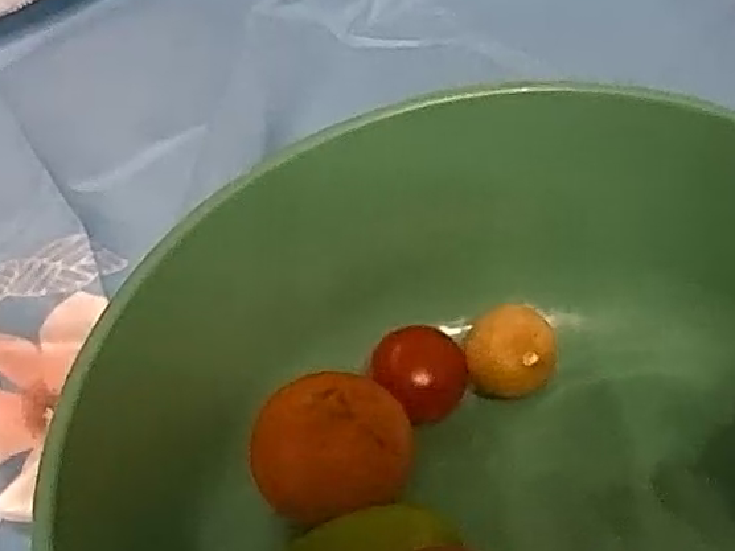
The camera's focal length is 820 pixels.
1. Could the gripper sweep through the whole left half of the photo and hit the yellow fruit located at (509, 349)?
No.
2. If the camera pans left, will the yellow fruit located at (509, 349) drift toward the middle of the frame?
No.
